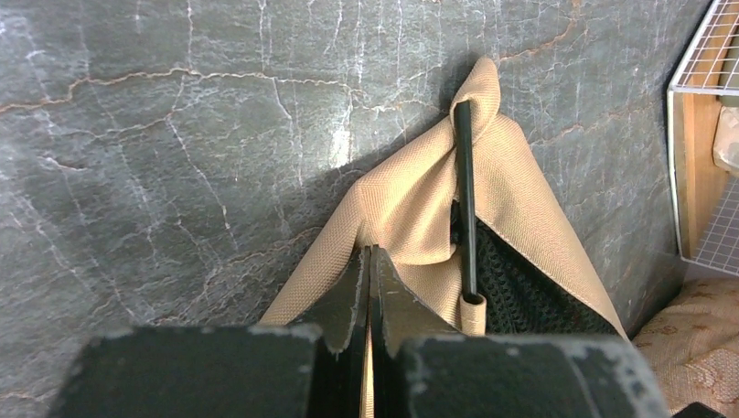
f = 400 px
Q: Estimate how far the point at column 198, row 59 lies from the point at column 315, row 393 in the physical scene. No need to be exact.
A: 0.09 m.
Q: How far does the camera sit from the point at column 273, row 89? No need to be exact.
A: 0.11 m.
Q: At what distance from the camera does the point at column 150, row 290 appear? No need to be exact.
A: 0.11 m.
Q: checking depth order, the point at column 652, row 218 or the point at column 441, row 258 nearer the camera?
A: The point at column 441, row 258.
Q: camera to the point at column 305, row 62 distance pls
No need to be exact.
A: 0.12 m.
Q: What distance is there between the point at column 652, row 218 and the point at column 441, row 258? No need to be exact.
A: 0.34 m.
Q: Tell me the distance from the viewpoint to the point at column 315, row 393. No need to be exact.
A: 0.04 m.
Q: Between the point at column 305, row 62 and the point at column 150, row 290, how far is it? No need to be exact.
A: 0.08 m.
